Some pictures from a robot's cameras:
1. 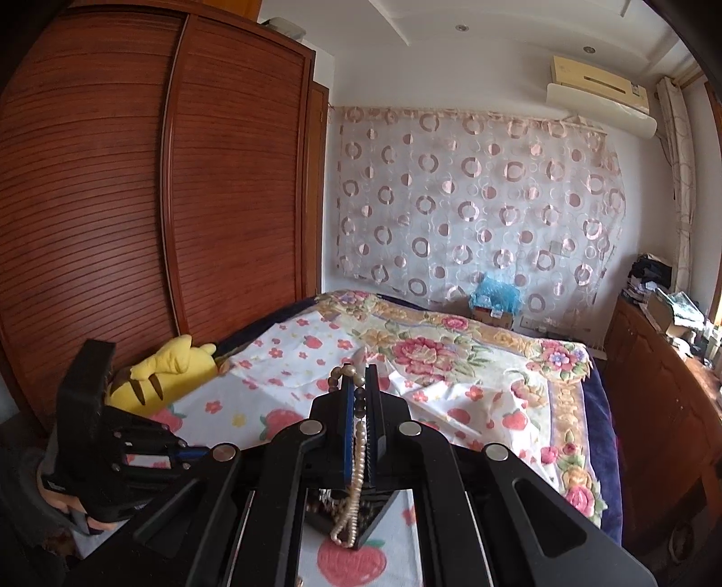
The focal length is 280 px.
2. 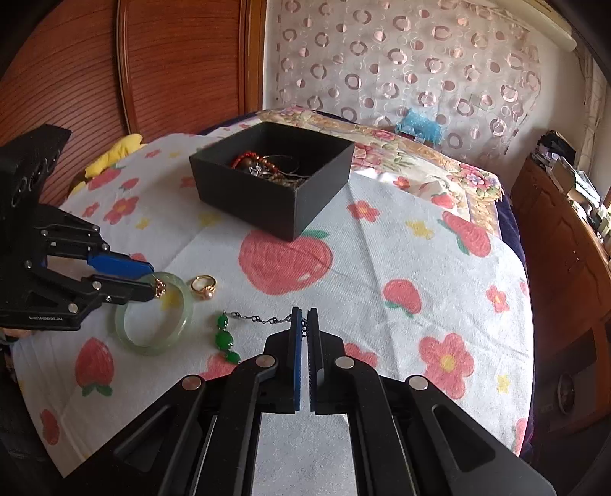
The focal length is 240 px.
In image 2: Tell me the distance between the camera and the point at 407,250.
21.0 cm
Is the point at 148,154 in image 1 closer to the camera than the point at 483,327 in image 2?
no
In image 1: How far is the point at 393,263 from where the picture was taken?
218.3 cm
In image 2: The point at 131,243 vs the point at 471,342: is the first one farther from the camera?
yes
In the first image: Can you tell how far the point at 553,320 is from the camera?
165.3 cm
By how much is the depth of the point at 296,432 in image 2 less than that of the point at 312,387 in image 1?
75.4 cm
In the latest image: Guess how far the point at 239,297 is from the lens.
16.9 cm
